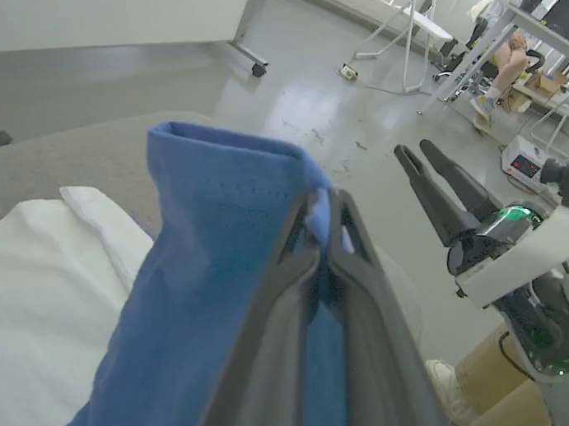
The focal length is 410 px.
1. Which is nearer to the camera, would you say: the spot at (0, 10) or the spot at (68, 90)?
The spot at (0, 10).
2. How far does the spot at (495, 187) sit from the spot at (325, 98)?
1.03m.
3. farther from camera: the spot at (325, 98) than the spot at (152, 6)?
Yep.
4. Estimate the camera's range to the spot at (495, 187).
2.05m.
